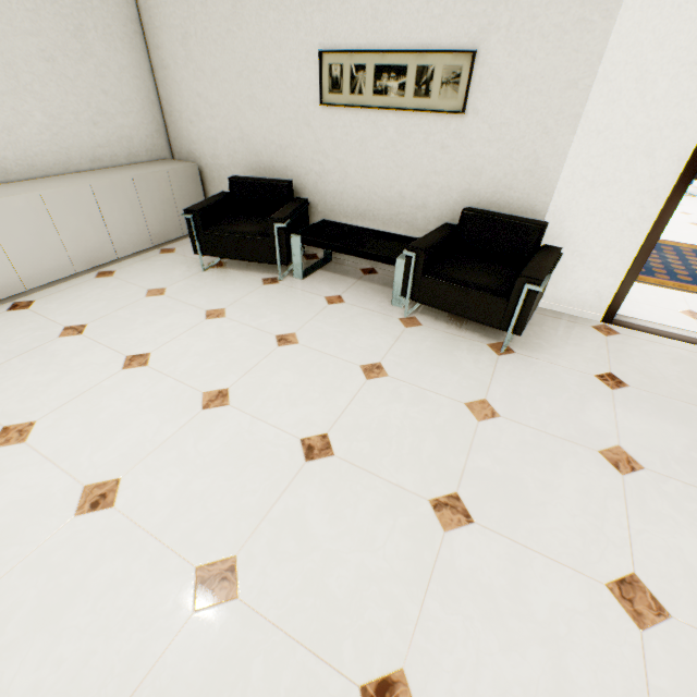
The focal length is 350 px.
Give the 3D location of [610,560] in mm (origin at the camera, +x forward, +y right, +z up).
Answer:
(1504, 1130, -914)

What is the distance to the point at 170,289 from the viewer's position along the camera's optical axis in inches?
131

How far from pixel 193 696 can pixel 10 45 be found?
4716 mm

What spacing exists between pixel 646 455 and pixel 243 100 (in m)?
4.54

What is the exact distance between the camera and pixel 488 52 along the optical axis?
2.55 m

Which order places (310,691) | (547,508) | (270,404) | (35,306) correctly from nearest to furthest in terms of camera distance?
(310,691) → (547,508) → (270,404) → (35,306)

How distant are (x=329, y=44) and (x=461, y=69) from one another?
3.88ft

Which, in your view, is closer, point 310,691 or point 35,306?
point 310,691

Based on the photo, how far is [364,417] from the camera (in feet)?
6.92

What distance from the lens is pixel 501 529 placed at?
1594 millimetres

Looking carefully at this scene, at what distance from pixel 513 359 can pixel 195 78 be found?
432cm

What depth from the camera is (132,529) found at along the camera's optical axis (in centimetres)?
154

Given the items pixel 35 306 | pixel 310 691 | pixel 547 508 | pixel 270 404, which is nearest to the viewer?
pixel 310 691

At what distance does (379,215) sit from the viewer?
11.7 ft

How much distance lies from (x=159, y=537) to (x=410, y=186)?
326 centimetres

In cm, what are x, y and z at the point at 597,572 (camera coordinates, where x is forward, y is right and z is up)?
(146, 105, -94)

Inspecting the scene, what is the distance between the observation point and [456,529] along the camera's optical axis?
1587 millimetres

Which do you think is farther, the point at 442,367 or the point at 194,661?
the point at 442,367

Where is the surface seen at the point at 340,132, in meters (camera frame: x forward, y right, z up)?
(3.33, -0.08, 2.07)

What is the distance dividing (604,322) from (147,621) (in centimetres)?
372

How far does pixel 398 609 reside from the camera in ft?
4.39

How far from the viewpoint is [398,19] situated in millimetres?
2691
